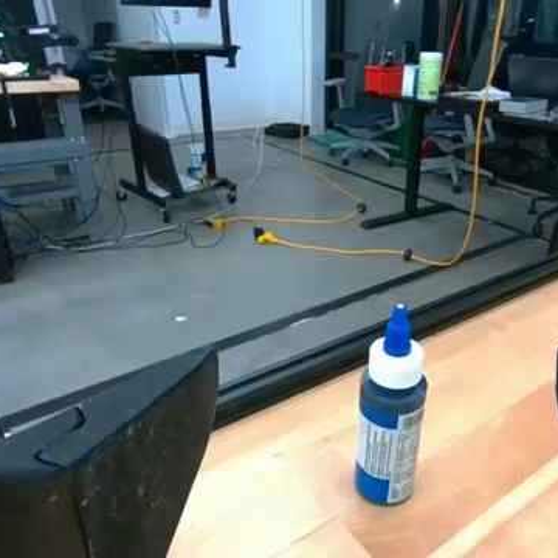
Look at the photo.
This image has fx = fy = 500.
> Any idea how wide the blue bottle is in mm?
32 millimetres
> Please report the distance between the lens and the blue bottle. Use mm.
250 millimetres
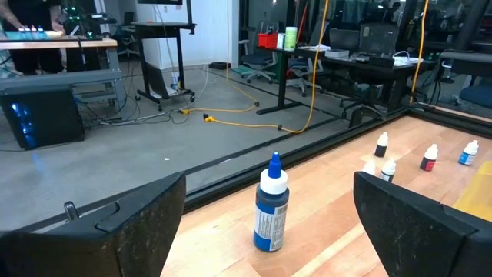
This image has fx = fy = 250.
> Please report the distance between the lens and the blue bottle. Use mm.
247 millimetres
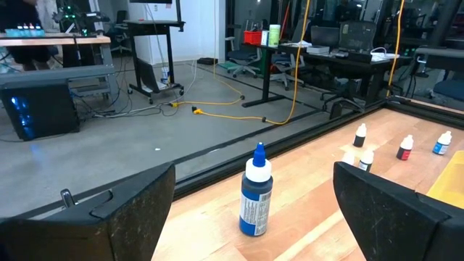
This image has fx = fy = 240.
> Please report the distance between the lens and the blue bottle. Use mm.
248 millimetres
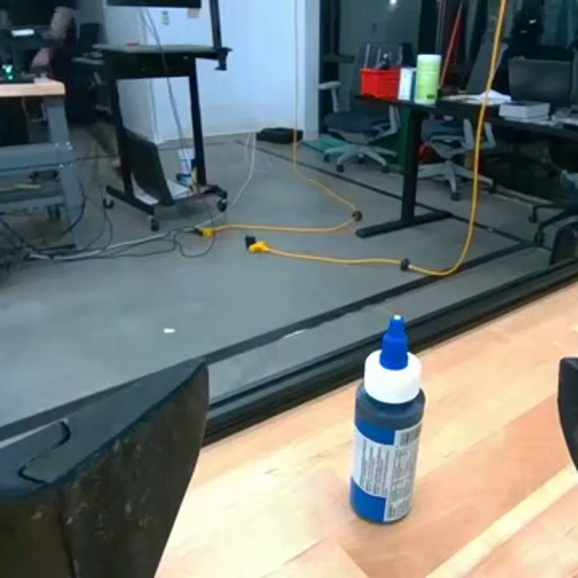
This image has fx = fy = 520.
> Please report the distance between the lens and the blue-capped bottle. Use mm.
247 millimetres
